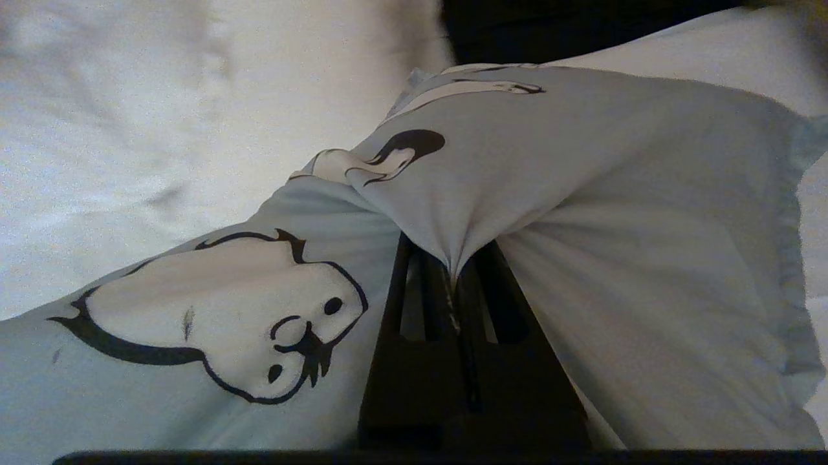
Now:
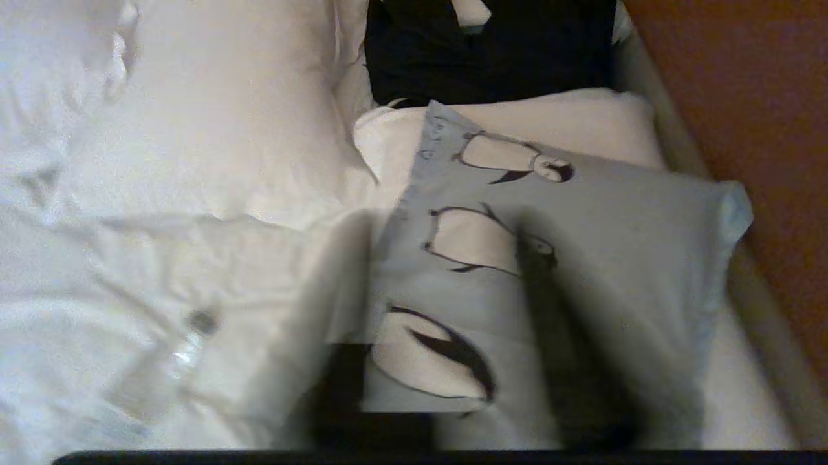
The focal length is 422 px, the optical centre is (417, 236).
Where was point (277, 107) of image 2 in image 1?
[366, 97]
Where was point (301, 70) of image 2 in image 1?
[383, 55]
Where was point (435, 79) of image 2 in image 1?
[522, 36]
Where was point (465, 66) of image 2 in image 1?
[553, 16]
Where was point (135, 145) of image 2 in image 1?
[243, 156]
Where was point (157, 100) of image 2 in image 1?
[256, 110]
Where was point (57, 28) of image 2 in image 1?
[165, 61]
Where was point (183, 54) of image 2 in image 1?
[272, 61]
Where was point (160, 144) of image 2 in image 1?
[264, 152]
